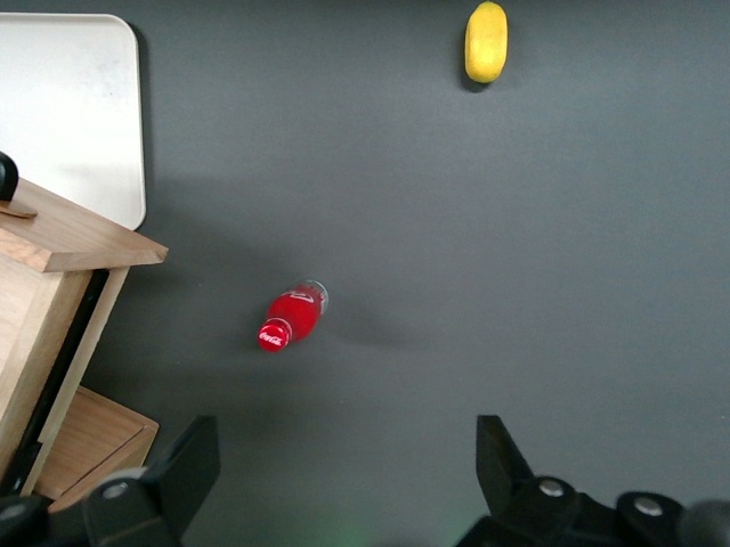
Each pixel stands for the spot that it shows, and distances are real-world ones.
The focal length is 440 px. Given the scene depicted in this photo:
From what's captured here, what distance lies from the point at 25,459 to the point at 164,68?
0.452 meters

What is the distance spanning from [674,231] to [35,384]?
702 millimetres

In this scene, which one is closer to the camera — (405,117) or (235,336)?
(405,117)

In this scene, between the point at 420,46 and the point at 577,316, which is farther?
the point at 577,316

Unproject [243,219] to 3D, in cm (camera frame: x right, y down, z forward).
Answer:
(-16.5, -7.2, 57.2)

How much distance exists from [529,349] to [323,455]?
1.054 feet

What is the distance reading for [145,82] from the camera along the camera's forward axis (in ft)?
1.800

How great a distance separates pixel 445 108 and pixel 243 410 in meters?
0.484

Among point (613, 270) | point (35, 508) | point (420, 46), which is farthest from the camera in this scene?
point (613, 270)

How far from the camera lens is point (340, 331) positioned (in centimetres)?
59.1

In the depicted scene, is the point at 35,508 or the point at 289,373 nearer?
the point at 35,508

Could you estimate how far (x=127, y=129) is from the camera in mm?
557

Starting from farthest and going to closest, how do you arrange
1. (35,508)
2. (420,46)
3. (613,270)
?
(613,270) → (420,46) → (35,508)

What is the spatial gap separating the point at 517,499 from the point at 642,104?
23.75 inches

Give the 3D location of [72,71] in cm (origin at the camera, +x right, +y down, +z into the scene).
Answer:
(-37.5, -25.6, 54.8)

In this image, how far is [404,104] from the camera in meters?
0.547

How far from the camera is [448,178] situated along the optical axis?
22.01 inches

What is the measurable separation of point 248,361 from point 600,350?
477 millimetres

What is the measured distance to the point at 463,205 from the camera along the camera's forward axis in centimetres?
56.4

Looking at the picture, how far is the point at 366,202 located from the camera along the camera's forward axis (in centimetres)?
56.6

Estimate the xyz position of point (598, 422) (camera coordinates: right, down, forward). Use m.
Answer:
(0.316, 0.205, 0.603)

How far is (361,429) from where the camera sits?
2.001 feet

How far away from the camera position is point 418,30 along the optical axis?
0.534 metres
